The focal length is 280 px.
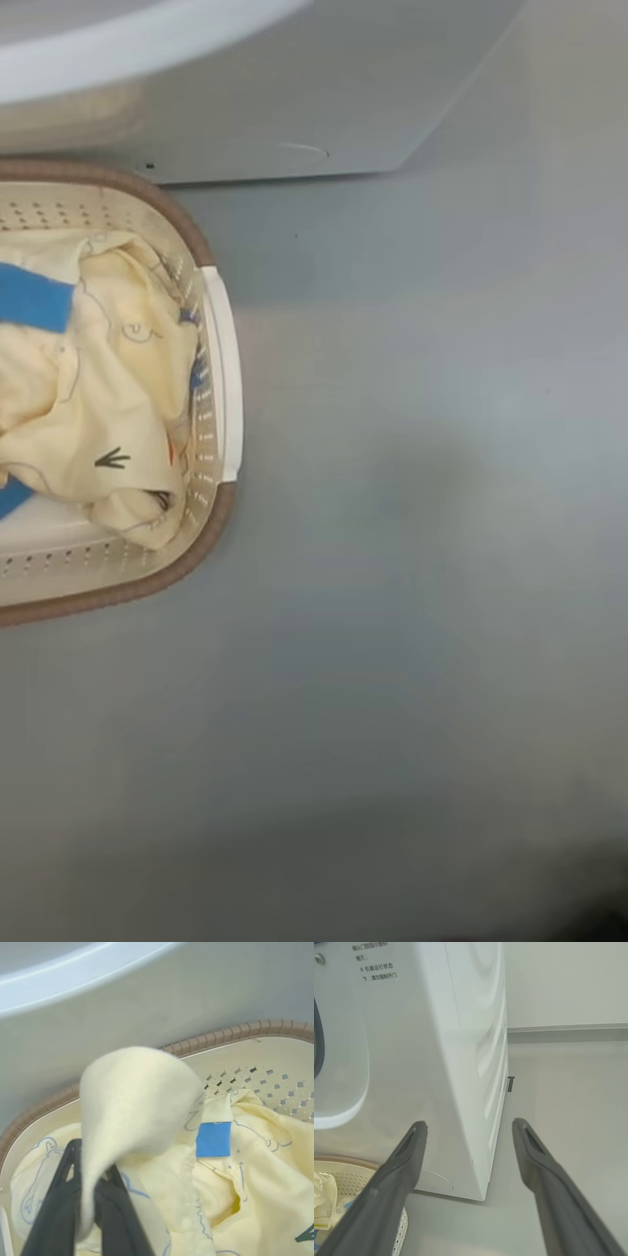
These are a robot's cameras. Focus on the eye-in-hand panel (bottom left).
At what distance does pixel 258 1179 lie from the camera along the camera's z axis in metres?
0.25

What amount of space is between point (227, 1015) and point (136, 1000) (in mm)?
79

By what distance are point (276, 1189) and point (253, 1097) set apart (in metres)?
0.08

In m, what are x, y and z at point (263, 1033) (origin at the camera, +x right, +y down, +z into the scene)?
(0.077, -0.048, 0.232)

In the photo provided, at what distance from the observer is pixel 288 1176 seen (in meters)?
0.25

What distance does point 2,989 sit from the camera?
5.16 inches

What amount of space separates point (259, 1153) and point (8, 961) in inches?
9.21

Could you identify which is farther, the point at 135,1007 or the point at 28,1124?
the point at 28,1124

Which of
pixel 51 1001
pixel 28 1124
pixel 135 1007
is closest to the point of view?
pixel 51 1001

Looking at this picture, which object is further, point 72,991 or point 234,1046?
point 234,1046

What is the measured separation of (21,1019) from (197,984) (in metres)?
0.10

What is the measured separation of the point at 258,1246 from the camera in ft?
0.79

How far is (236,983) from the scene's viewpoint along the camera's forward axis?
0.19 meters

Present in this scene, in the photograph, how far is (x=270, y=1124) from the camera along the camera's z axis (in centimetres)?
27.3

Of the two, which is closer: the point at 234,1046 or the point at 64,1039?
the point at 64,1039

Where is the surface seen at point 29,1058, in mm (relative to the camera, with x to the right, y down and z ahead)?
(-84, -27, 174)

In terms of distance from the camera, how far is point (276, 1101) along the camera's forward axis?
27.2cm

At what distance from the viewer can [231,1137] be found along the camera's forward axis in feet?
0.87

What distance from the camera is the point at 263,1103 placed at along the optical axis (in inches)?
11.00

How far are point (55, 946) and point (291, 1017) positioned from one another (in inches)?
7.73

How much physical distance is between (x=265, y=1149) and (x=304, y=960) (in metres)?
0.14

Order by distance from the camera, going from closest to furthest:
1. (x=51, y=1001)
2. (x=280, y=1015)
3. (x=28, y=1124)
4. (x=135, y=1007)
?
(x=51, y=1001) < (x=135, y=1007) < (x=28, y=1124) < (x=280, y=1015)

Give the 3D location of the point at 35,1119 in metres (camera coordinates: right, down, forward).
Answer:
(-0.095, 0.016, 0.206)
